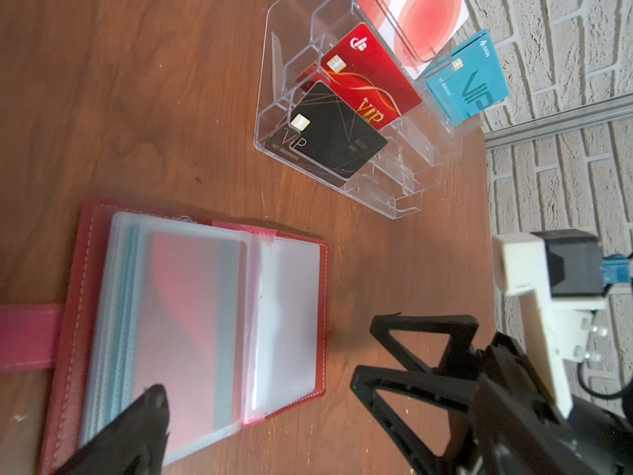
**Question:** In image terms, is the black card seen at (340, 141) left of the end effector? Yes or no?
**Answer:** No.

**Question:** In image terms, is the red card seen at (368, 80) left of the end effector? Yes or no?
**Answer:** No.

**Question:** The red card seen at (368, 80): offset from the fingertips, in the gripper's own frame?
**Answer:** In the end effector's own frame, reaching the red card seen at (368, 80) takes a move of 1.3 inches to the right, 2.9 inches up and 6.4 inches forward.

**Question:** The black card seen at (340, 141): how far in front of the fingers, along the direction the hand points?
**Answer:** That'd be 6.3 inches.

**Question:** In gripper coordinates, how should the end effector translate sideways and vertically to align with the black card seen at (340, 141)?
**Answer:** Move the gripper 0.6 inches to the right and 1.4 inches up.

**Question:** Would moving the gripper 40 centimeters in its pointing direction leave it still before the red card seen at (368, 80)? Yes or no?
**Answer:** No.

